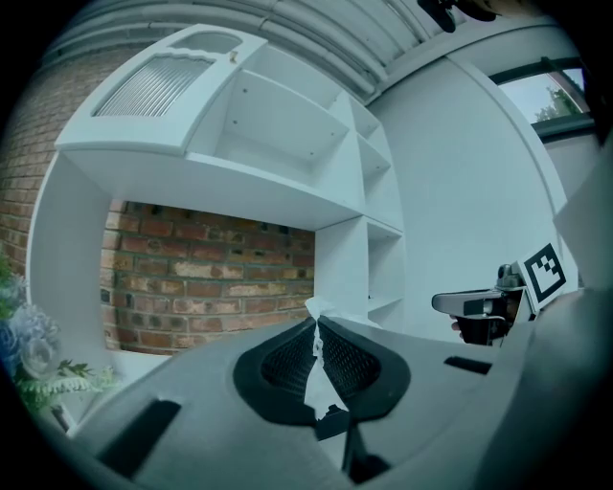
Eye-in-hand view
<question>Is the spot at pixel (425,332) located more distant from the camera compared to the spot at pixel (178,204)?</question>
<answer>Yep</answer>
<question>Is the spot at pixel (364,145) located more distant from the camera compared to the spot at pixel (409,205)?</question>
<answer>Nope</answer>
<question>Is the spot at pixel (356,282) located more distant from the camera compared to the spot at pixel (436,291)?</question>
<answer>Nope</answer>
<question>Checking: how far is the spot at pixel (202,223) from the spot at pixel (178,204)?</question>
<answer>Roughly 4.4 inches</answer>
